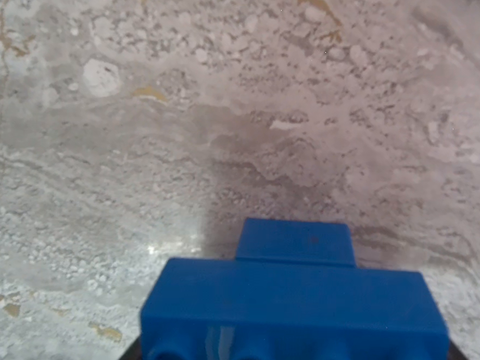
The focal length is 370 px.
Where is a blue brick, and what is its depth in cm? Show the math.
Pixel: (300, 349)
Edges: (142, 328), (447, 348)
Apparent size = √((447 - 142)² + (348 - 328)²) = 306 px
True size ≈ 6.2 cm
Depth = focal length × true size / apparent size = 370 × 6.2 / 306 = 7.5 cm
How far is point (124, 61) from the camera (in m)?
0.10
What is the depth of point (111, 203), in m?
0.11
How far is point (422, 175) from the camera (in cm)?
10.7
